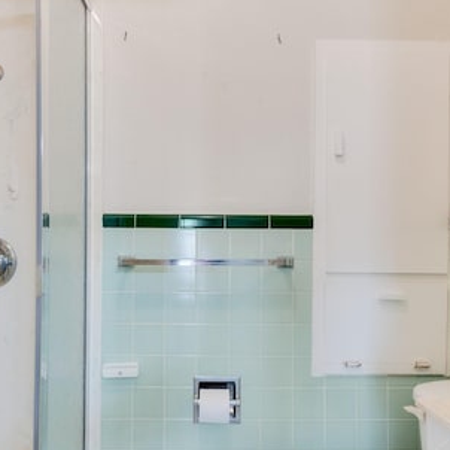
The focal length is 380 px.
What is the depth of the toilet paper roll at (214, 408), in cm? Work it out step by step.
Edges: (214, 388), (214, 423)
True size ≈ 11.5 cm
Size in the image = 423 − 388 = 35 px
Distance from the camera = focal length × true size / size in the image = 380 × 11.5 / 35 = 124.9 cm
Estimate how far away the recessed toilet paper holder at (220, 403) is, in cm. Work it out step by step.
Edges: (193, 400), (241, 400)
True size ≈ 16.6 cm
Size in the image = 241 − 193 = 48 px
Distance from the camera = focal length × true size / size in the image = 380 × 16.6 / 48 = 131.4 cm
